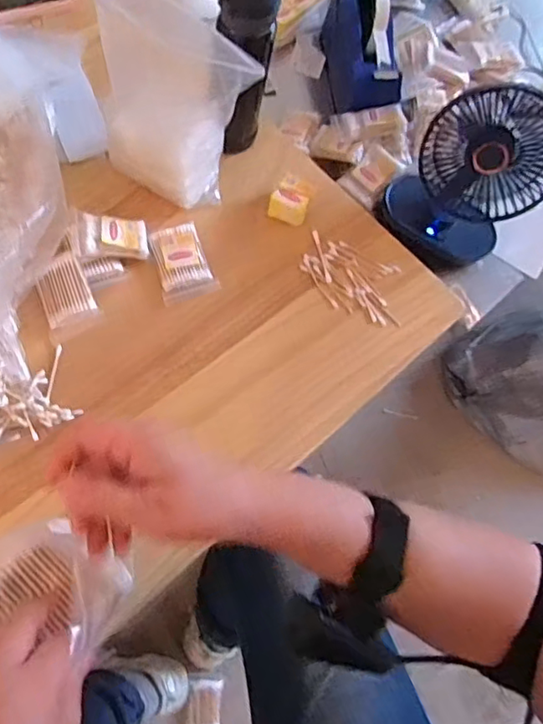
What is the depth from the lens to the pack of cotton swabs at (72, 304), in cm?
62.1
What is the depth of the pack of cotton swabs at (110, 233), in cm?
64.7
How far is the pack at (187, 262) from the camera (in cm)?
65.7
